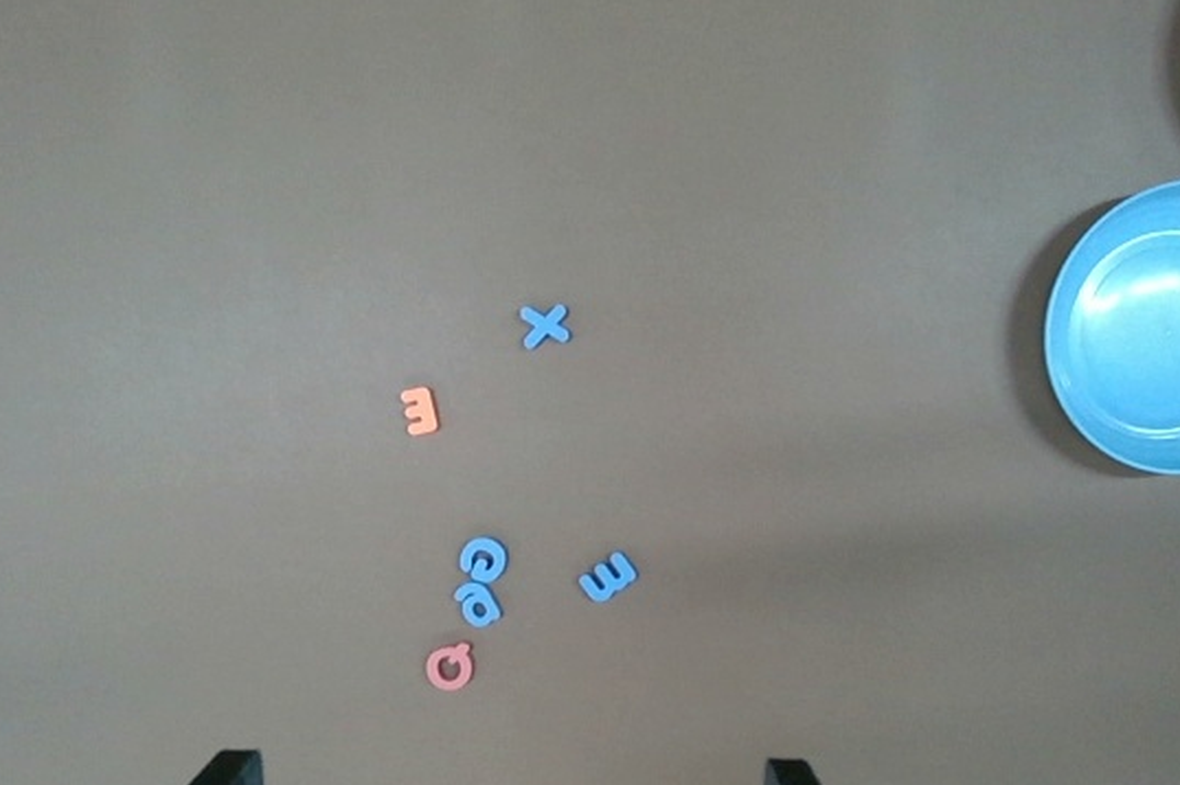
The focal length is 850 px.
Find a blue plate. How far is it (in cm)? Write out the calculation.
Position in the image: (1154, 327)
Edges: (1153, 189), (1153, 472)
Span in the image = 472 − 189 = 283 px
True span ≈ 19.2 cm
Depth = focal length × true span ÷ span in the image = 850 × 19.2 ÷ 283 = 57.7 cm
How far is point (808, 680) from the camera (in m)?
0.626
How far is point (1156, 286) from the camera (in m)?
0.593
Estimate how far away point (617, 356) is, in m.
0.603
